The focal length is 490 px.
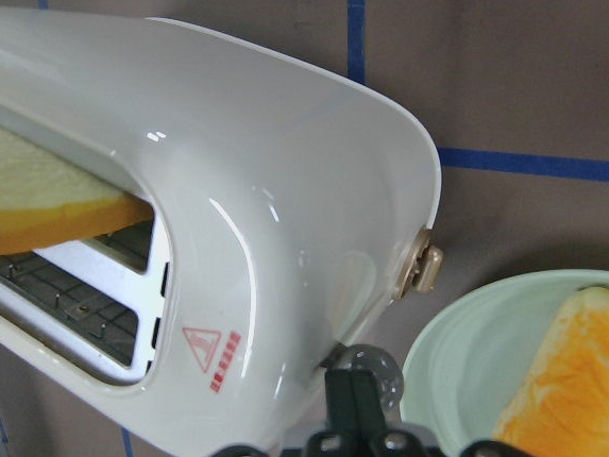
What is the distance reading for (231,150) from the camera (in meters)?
0.137

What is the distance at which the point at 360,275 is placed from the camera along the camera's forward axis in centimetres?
17.0

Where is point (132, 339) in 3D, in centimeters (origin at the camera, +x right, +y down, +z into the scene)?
(-6.7, 4.3, 19.3)

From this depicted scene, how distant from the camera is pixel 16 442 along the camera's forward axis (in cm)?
64.7

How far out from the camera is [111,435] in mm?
528

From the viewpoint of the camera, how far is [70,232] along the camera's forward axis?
0.147m

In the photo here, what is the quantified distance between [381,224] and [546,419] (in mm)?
143

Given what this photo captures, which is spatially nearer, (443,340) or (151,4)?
(443,340)

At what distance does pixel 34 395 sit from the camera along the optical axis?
0.579 metres

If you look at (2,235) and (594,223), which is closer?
(2,235)

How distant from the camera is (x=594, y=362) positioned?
8.83 inches

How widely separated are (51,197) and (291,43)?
181mm

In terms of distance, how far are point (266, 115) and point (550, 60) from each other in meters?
0.149

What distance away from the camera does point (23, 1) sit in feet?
1.204

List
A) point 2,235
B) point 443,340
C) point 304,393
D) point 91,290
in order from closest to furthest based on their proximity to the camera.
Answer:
point 2,235 < point 304,393 < point 91,290 < point 443,340

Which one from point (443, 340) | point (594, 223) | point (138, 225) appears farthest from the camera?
point (443, 340)

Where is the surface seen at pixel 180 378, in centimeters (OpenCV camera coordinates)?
(-4.0, 4.9, 16.2)

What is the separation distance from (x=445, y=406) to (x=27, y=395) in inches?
19.98

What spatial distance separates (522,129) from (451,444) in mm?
203

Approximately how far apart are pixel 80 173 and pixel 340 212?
86 mm

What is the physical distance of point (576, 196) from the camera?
240 mm

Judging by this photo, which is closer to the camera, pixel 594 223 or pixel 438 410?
pixel 594 223

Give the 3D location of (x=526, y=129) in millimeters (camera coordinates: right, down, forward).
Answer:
(110, -49, 240)
